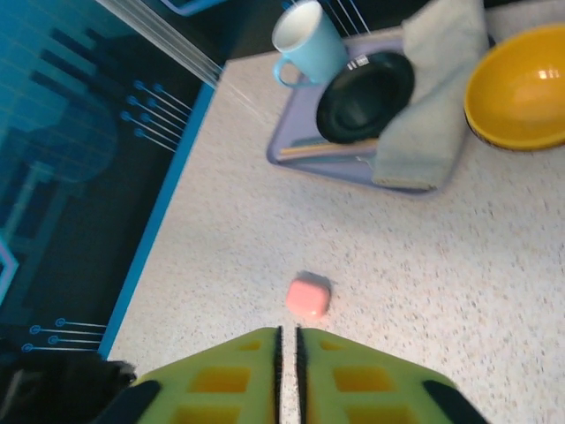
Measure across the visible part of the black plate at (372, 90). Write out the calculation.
Actual size ≈ 14.8 cm
Edge pixels: (327, 139), (403, 55)
Size in pixels = sqrt((403 - 327)^2 + (139 - 55)^2) = 113 px
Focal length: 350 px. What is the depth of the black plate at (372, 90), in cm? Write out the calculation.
Depth = focal length * actual size / size in pixels = 350 * 14.8 / 113 = 45.8 cm
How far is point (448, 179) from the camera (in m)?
0.396
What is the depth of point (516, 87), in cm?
33.8
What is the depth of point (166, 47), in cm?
75.3
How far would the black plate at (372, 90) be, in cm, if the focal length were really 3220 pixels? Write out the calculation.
Depth = focal length * actual size / size in pixels = 3220 * 14.8 / 113 = 421.7 cm
